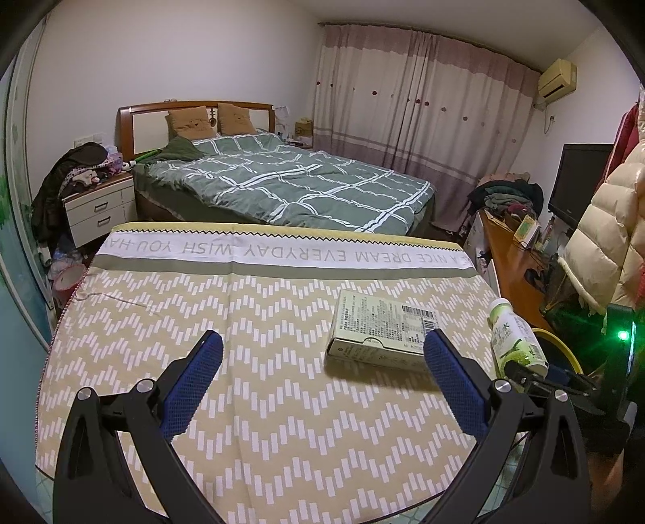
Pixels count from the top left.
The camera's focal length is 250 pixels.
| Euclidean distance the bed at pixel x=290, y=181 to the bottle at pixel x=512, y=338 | 1259 millimeters |
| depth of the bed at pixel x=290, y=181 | 1285 millimeters |
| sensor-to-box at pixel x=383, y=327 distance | 227 millimeters |
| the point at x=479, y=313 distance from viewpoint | 322 millimeters |
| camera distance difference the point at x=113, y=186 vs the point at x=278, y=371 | 1022 millimeters |
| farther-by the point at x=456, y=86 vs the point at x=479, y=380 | 1952 millimeters |
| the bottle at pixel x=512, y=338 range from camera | 213 millimeters |
